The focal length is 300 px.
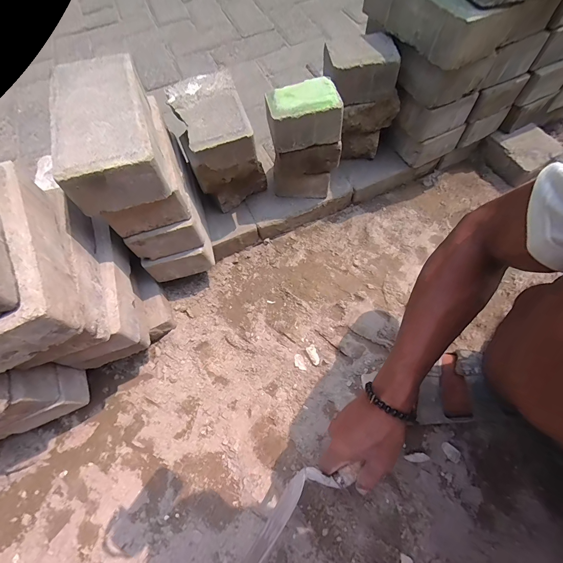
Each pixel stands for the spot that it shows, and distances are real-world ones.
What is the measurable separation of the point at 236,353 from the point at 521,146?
2.280 ft

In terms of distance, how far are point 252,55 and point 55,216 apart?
70.1 centimetres

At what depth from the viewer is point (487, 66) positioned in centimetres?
46.5

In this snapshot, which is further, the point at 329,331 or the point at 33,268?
the point at 329,331

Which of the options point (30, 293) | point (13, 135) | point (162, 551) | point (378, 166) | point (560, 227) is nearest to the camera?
point (560, 227)

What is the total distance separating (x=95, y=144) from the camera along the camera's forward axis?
0.33m

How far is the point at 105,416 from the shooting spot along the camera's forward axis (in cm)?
50.0

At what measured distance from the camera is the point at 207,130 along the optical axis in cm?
41.7

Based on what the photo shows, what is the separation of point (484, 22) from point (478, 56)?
57mm

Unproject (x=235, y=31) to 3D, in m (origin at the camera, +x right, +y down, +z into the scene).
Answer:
(-0.130, -0.702, 0.850)

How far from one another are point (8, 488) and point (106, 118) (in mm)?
560

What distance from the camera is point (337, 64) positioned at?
0.46 metres

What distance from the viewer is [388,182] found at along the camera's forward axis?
2.043 feet

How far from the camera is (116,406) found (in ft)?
1.66

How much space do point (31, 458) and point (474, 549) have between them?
2.147 feet

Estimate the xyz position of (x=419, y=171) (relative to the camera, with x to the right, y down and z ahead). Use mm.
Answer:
(287, -228, 631)

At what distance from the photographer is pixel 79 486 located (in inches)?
18.14

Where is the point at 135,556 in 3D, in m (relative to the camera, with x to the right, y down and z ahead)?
(-0.203, 0.383, 0.421)

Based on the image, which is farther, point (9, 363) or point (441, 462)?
point (441, 462)

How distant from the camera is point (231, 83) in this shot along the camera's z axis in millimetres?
450

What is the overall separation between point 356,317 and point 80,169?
0.45 metres

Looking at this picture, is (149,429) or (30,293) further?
(149,429)

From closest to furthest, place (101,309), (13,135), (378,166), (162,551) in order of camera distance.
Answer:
(101,309) < (162,551) < (378,166) < (13,135)
